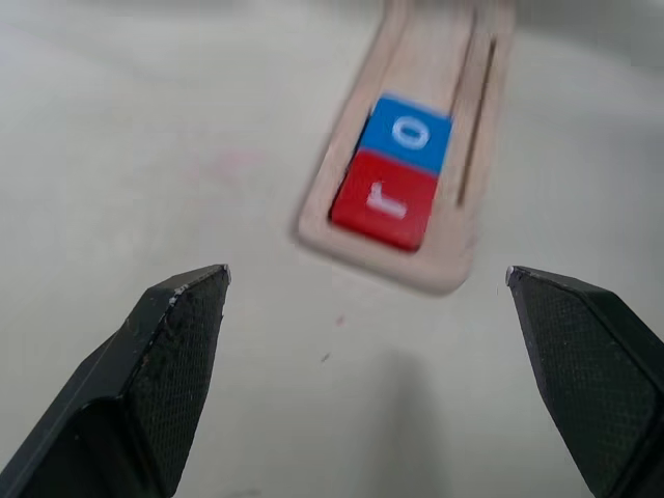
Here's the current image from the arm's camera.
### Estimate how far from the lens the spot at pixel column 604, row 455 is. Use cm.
about 6.5 cm

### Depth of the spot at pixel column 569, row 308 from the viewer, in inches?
about 3.0 in

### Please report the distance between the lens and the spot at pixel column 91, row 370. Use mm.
about 59 mm

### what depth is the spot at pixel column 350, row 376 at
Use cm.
about 11.6 cm

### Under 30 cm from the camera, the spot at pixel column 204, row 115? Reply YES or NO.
YES

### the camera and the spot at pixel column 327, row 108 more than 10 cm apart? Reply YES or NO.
YES

